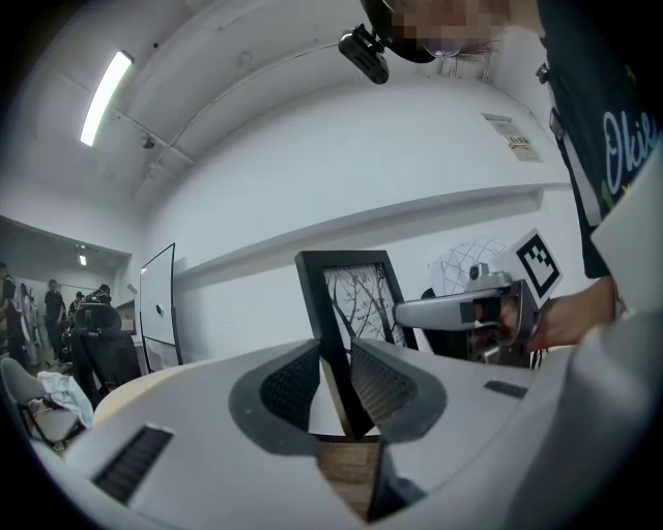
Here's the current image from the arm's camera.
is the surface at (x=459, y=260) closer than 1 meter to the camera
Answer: Yes.
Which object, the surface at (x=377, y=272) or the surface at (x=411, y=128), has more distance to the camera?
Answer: The surface at (x=411, y=128).
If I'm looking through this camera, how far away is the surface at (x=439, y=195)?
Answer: Approx. 0.683 meters.
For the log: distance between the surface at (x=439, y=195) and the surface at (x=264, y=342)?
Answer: Approx. 1.399 meters.
